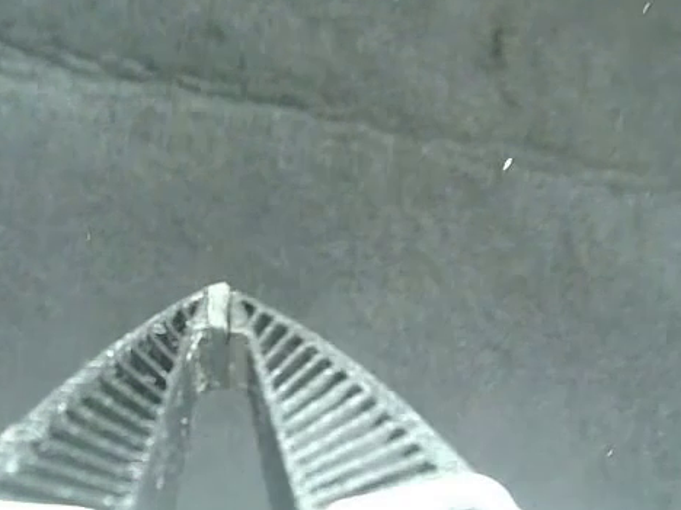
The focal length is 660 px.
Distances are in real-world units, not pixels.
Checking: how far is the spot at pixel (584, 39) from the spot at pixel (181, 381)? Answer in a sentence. The distance of the spot at pixel (584, 39) from the spot at pixel (181, 381) is about 10 inches.
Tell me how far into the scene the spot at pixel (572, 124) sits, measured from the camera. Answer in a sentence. Along the camera's viewing axis, the spot at pixel (572, 124) is 11 inches out.
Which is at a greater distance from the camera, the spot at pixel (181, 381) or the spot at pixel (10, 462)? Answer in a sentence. Of the spot at pixel (181, 381) and the spot at pixel (10, 462), the one with the larger depth is the spot at pixel (181, 381).
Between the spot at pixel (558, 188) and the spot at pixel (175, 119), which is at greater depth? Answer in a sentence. Between the spot at pixel (558, 188) and the spot at pixel (175, 119), the greater distance from the camera belongs to the spot at pixel (558, 188).
